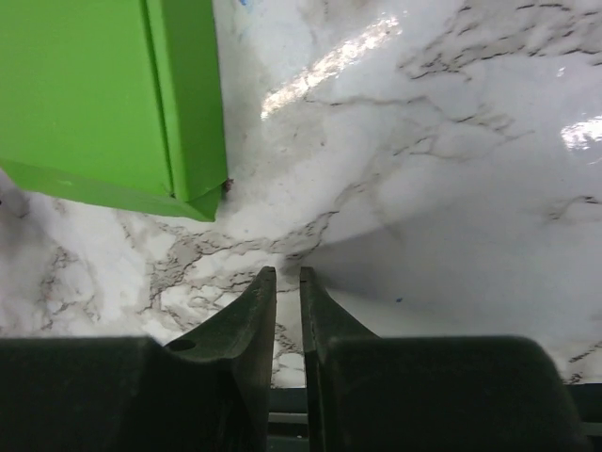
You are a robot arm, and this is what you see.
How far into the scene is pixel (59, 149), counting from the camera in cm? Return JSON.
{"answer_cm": 14.8}

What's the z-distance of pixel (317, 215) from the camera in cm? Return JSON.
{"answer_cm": 13.8}

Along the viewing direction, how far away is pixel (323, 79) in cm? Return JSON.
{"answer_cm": 11.5}

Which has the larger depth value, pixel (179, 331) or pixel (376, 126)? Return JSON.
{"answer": "pixel (179, 331)"}

